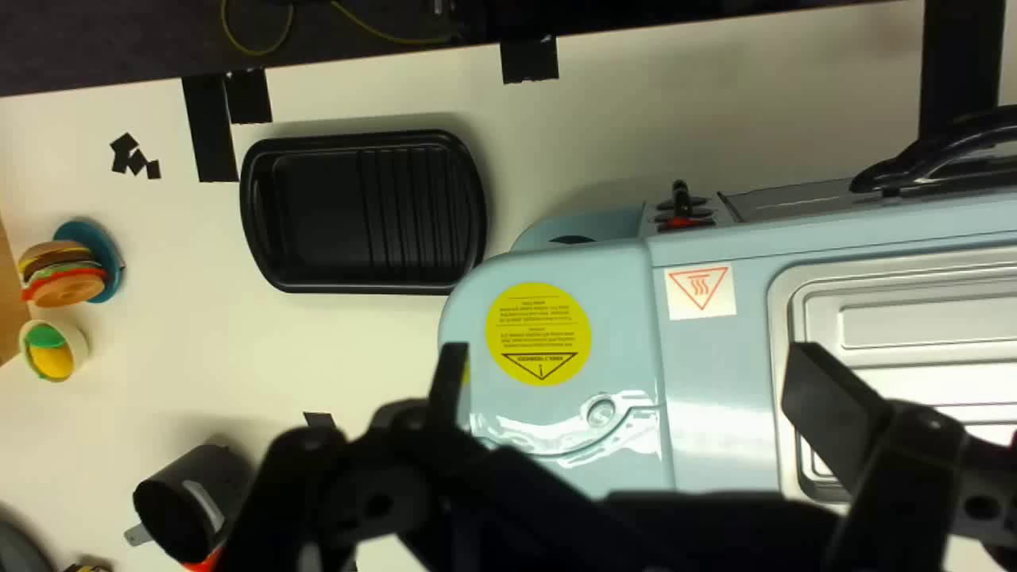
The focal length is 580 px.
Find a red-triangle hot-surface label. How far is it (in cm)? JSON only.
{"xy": [701, 291], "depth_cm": 32.2}
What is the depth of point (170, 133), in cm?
62.6
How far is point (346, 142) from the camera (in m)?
0.555
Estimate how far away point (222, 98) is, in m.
0.598
